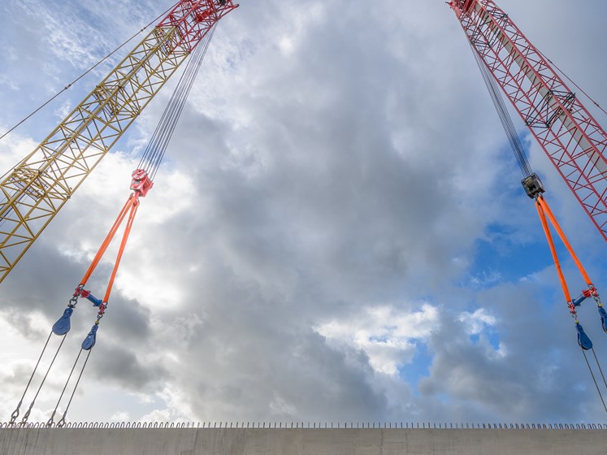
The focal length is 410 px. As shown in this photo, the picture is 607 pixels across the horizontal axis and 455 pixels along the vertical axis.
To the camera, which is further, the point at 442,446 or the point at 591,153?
the point at 591,153

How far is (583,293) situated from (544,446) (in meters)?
10.9

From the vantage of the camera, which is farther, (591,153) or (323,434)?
(591,153)

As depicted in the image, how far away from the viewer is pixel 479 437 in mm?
15458

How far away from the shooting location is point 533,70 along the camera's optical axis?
3030cm

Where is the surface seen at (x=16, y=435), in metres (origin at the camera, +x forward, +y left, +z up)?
(17.17, 11.47, -8.50)

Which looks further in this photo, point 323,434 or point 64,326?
point 64,326

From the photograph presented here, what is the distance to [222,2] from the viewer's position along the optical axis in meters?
39.5

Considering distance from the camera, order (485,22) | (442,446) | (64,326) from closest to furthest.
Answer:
(442,446)
(64,326)
(485,22)

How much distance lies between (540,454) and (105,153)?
106ft

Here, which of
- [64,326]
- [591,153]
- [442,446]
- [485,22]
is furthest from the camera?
[485,22]

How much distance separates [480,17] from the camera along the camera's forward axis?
34.9 meters

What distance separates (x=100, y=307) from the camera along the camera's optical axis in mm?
24388

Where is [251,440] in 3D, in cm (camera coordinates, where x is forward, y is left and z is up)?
(1629, 202, -869)

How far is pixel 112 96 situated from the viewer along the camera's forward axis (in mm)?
32611

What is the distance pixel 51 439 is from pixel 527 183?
29.2 m

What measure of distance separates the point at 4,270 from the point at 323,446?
23.6 meters

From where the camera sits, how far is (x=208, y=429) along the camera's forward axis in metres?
16.7

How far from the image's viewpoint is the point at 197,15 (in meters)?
38.4

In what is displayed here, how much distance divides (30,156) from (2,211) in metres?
4.25

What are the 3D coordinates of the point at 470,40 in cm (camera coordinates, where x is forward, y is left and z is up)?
(3537, -1474, 1616)

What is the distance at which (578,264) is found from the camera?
74.0ft

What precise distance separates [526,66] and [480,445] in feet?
92.5
